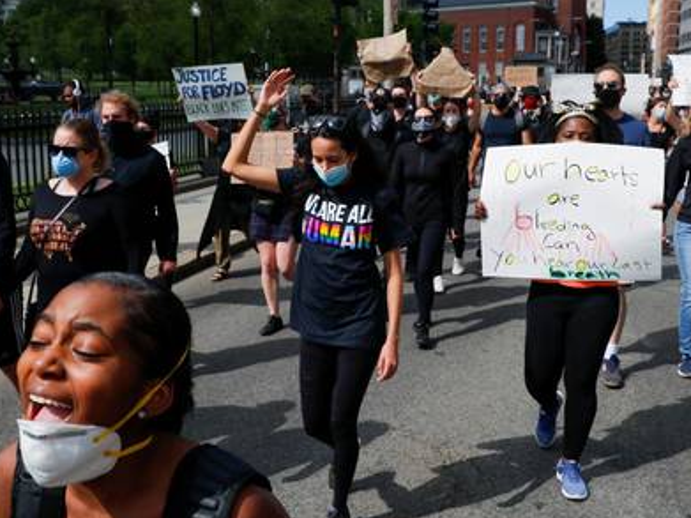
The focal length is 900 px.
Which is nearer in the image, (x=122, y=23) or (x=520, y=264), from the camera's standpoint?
(x=520, y=264)

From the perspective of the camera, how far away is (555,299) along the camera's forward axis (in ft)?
14.9

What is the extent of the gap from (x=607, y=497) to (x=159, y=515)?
3307 mm

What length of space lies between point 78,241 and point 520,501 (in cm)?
250

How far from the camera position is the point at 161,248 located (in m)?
5.22

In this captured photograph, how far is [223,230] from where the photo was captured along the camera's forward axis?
10188mm

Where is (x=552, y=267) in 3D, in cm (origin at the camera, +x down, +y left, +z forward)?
(4, -105, 455)

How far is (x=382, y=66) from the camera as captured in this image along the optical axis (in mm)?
16536

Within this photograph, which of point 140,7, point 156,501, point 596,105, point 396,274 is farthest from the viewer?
point 140,7

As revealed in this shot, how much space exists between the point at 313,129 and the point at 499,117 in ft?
23.7

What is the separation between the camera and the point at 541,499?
4.39m

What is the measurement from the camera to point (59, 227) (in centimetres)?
444

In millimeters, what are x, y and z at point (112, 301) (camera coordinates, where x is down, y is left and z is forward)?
(76, 418, 1629)

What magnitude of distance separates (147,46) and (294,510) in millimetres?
50091

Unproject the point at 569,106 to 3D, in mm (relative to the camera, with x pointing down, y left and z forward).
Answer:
(-855, -1263, 5060)

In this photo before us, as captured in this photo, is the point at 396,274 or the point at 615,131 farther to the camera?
the point at 615,131

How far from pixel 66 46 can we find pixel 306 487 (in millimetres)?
56450

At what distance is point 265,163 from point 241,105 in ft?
3.01

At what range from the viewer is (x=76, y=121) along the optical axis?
447cm

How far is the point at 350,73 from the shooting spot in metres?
63.5

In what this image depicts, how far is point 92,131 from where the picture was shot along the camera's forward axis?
4491 mm

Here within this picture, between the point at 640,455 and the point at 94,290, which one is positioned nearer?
the point at 94,290

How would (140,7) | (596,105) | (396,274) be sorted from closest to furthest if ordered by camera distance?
(396,274)
(596,105)
(140,7)
